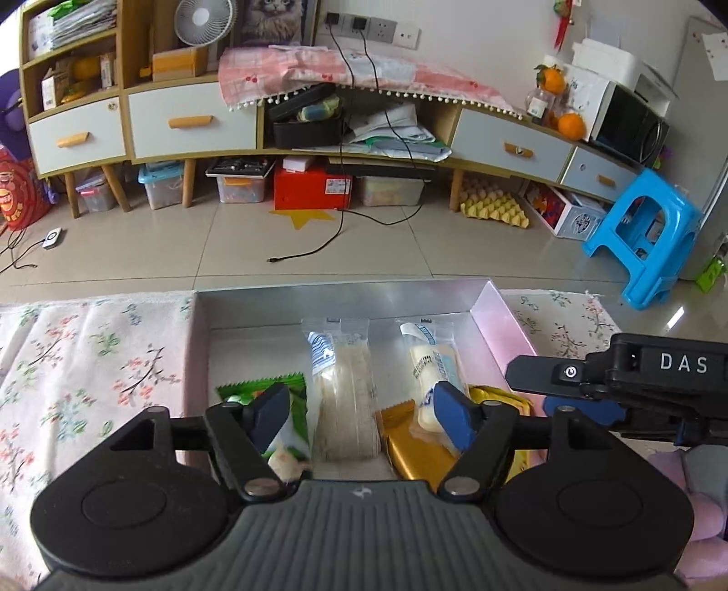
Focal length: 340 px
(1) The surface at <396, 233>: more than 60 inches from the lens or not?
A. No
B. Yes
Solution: A. No
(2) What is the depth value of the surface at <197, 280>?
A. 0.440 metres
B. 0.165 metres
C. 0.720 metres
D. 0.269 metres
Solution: C. 0.720 metres
